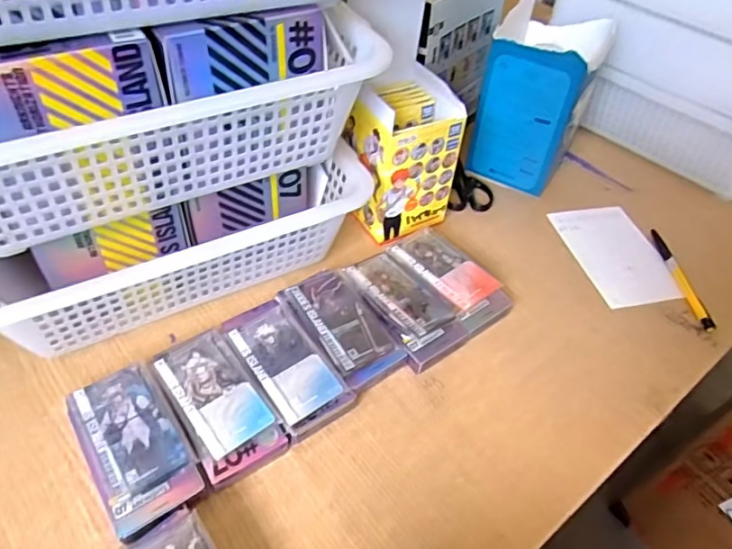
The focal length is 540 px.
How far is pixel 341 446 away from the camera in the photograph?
1.405 feet

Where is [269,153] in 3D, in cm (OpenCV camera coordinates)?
(-7.5, -9.4, 41.9)

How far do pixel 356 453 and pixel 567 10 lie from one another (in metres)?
0.606

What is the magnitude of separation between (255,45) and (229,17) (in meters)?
0.024

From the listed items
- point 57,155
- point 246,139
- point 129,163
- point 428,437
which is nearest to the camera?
point 57,155

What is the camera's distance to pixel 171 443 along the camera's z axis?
0.385 meters

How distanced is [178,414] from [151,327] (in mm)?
122

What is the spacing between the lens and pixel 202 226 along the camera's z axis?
48.6 centimetres

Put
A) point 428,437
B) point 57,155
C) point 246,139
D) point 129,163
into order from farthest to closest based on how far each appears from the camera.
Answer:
point 428,437
point 246,139
point 129,163
point 57,155

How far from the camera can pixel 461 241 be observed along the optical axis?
605mm

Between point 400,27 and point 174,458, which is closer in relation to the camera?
point 174,458

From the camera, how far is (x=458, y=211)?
0.636m

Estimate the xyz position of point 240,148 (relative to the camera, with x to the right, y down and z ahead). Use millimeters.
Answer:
(-92, -93, 397)

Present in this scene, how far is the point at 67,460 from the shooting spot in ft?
1.323

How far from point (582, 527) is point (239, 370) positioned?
0.960 meters

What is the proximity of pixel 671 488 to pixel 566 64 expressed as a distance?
811 mm

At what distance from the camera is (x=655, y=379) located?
48.9 cm

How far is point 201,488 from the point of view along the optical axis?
0.381 metres

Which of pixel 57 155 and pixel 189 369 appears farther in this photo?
pixel 189 369

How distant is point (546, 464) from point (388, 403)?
135mm

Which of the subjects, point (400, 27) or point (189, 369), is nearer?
point (189, 369)

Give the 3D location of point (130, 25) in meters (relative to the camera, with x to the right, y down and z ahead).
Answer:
(-0.142, -0.150, 0.325)

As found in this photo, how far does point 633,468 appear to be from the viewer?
45.53 inches
